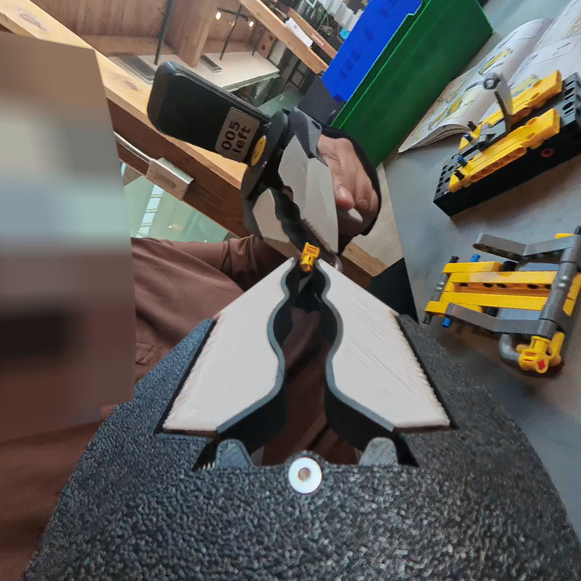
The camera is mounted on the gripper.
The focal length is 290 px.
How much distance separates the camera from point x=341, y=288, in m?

About 0.111 metres from the camera.

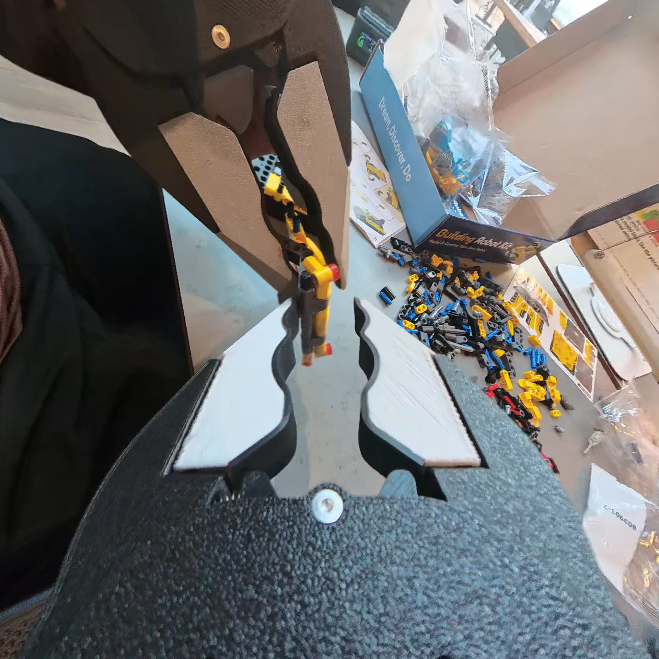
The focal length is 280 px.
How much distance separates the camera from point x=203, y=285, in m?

About 0.210 metres from the camera.

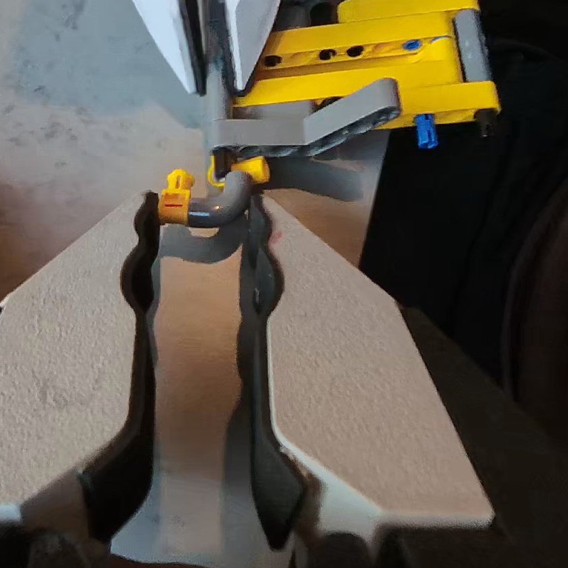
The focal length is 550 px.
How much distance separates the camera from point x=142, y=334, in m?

About 0.089 metres from the camera.

